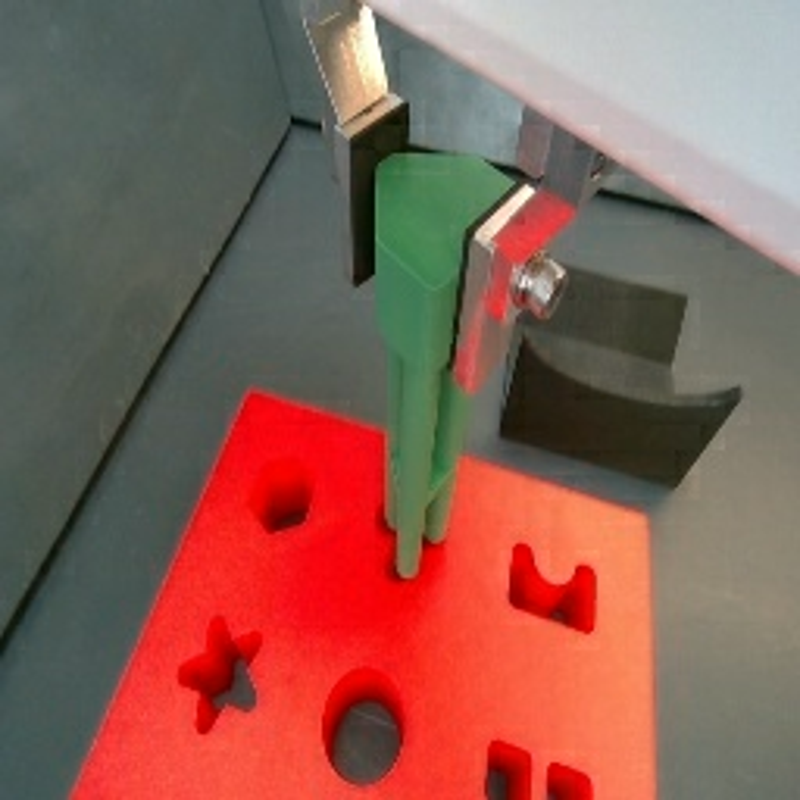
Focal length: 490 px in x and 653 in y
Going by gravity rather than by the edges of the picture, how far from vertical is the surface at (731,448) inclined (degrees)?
90
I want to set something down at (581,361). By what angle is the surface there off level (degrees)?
3
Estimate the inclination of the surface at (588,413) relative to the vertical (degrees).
0
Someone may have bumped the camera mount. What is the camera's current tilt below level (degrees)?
53
